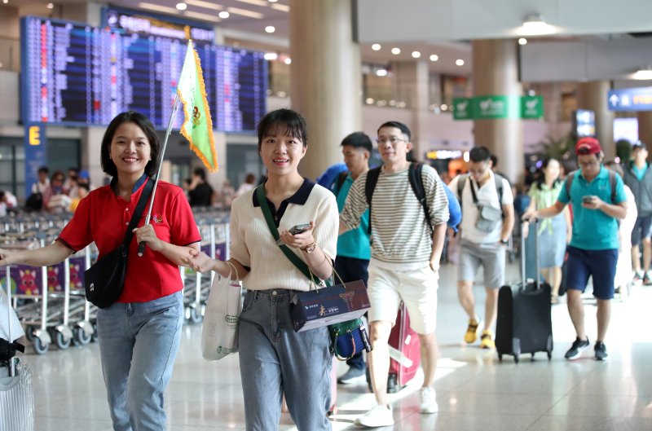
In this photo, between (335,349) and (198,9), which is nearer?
(335,349)

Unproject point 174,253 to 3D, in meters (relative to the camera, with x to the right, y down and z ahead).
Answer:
(-0.60, 0.15, 3.83)

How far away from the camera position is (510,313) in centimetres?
767

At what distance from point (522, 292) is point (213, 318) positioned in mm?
4363

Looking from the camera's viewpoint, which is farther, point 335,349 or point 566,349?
point 566,349

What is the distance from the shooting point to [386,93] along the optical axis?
34.0 meters

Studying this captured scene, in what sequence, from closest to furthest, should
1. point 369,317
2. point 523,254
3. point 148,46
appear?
point 369,317 < point 523,254 < point 148,46

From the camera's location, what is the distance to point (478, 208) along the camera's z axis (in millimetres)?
8609

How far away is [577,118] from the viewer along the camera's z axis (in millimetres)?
27594

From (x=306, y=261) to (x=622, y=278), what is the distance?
685 centimetres

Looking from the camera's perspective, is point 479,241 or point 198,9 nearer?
point 479,241

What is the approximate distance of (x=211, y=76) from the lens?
63.1 ft

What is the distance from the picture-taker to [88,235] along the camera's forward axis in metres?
4.23

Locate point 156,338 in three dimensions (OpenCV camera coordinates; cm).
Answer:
(-70, 50, 397)

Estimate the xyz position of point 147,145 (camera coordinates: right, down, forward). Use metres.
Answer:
(-0.76, -0.30, 4.13)

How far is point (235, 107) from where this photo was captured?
19.9 meters

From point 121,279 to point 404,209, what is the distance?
7.67 feet

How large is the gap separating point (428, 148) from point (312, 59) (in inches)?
983

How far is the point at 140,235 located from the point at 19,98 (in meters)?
14.8

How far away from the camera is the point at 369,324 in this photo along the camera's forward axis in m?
5.98

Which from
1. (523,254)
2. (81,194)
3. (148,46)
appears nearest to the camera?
(523,254)

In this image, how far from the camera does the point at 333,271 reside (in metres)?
3.96

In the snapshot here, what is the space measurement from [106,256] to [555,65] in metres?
19.0
